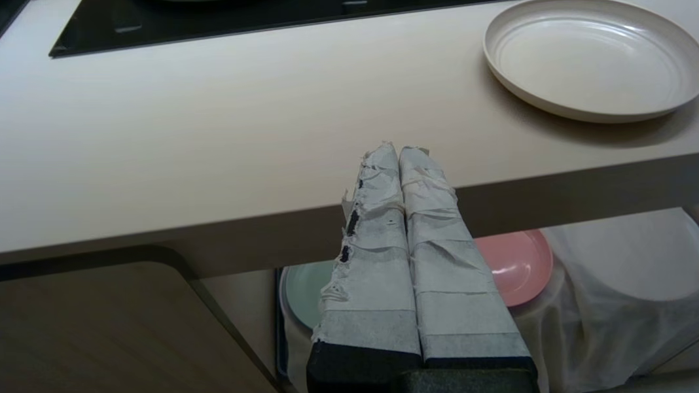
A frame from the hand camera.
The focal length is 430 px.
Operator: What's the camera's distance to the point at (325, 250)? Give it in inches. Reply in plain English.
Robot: In this image, the depth of the point at (325, 250) is roughly 14.4 inches.
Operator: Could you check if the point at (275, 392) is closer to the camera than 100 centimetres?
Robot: yes
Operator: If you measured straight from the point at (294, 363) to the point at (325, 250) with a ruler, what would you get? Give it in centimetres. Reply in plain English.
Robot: Between the point at (294, 363) and the point at (325, 250), the distance is 38.0 centimetres.
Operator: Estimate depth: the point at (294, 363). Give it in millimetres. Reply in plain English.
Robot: The distance from the camera to the point at (294, 363) is 673 millimetres.
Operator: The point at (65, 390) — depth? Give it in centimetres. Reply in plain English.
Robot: In camera coordinates, the point at (65, 390) has a depth of 53.5 centimetres.
